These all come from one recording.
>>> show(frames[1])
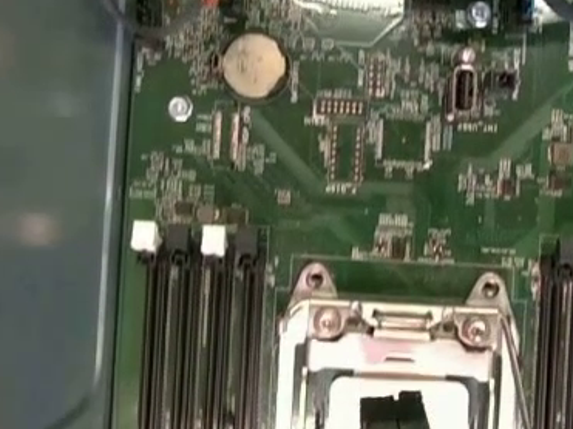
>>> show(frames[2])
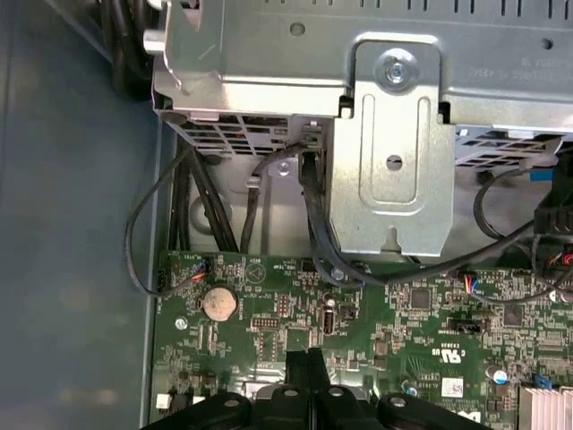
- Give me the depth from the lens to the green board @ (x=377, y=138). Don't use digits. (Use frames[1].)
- one hundred ninety-four millimetres
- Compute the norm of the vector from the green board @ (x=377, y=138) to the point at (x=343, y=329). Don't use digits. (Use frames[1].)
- sixty-one millimetres
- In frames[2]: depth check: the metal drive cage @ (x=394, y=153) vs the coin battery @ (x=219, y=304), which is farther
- the coin battery
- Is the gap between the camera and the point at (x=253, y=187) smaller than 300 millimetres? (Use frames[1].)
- yep
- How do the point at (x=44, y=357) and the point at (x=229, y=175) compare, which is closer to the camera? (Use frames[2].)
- the point at (x=44, y=357)
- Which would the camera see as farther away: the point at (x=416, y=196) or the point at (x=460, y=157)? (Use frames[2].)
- the point at (x=460, y=157)
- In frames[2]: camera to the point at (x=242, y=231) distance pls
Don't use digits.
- two hundred thirty-four millimetres
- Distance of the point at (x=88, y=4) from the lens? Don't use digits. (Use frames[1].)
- one hundred seventy-four millimetres
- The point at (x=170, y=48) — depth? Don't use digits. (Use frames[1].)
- two hundred millimetres
